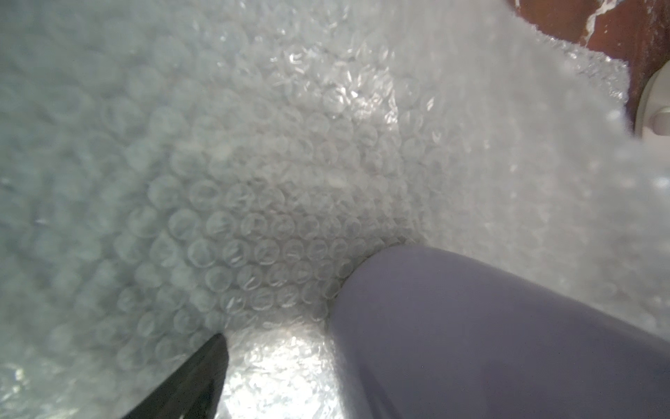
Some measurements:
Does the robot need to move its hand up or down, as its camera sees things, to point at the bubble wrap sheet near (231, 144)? Up.
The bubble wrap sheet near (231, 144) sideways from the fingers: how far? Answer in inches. 1.5in to the left.
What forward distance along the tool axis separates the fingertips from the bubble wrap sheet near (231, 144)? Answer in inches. 1.0in.
